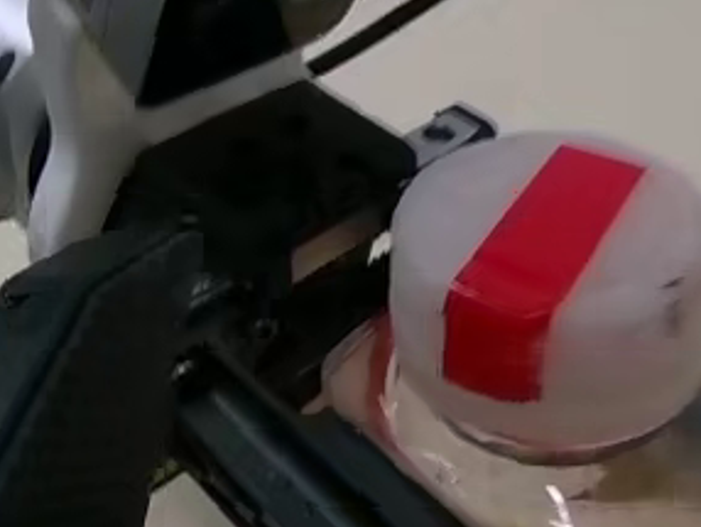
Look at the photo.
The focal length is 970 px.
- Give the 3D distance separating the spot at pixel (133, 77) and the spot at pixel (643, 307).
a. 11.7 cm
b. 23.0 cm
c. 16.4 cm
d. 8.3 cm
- d
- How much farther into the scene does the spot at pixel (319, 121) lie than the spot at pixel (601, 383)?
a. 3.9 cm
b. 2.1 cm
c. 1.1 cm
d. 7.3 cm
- d
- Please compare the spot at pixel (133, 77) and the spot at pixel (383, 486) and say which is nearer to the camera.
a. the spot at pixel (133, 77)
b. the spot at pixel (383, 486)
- b
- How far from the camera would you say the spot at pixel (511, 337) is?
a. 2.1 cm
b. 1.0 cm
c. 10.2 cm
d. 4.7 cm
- c
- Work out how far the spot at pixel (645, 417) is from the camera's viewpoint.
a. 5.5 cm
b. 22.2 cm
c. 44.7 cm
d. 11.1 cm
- d
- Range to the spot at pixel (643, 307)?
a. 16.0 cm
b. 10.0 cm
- b
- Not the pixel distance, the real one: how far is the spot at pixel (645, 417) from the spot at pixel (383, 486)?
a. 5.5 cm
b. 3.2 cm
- b
